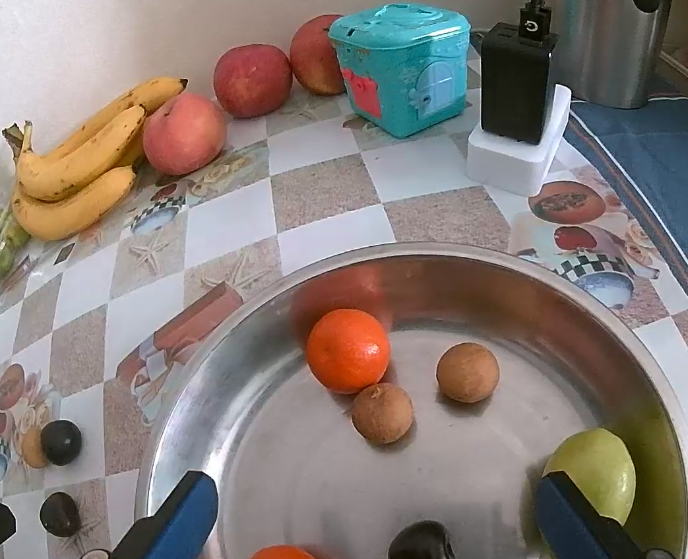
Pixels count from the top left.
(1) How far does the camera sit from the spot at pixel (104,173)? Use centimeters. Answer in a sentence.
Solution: In this image, the depth of the spot at pixel (104,173) is roughly 32.0 cm.
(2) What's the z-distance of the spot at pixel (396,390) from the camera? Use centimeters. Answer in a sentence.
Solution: The range from the camera to the spot at pixel (396,390) is 16.0 cm.
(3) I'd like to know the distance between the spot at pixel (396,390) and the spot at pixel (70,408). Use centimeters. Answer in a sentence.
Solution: The real-world distance between the spot at pixel (396,390) and the spot at pixel (70,408) is approximately 22.0 cm.
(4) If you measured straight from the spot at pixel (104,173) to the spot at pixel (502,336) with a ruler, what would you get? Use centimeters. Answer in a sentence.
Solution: The segment joining the spot at pixel (104,173) and the spot at pixel (502,336) has a length of 35.3 cm.
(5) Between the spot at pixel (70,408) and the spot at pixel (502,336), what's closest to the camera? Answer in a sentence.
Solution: Of the spot at pixel (502,336) and the spot at pixel (70,408), the one nearer the lens is the spot at pixel (502,336).
